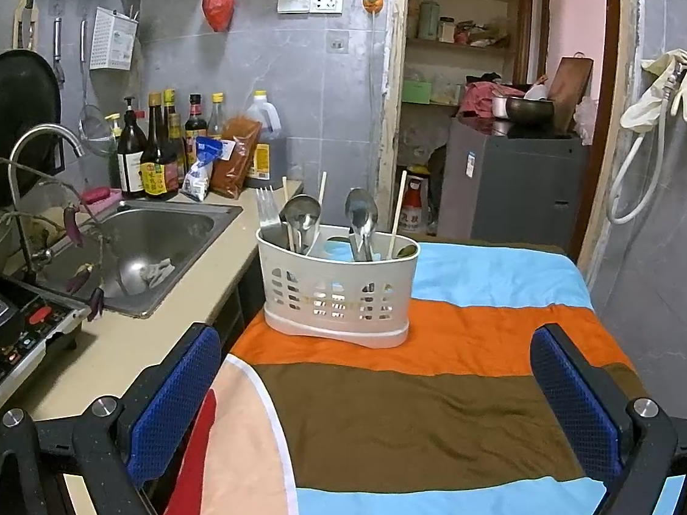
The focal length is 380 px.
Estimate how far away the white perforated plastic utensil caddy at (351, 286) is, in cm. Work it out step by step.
Actual span ~ 17.7 cm
Edges: (262, 274), (410, 294)
Apparent span = sqrt((410 - 262)**2 + (294 - 274)**2) = 149 px
Distance from the camera = focal length * actual span / apparent span = 380 * 17.7 / 149 = 45.1 cm
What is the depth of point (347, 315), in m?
0.43
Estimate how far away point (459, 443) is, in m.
0.31
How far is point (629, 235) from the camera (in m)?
1.04
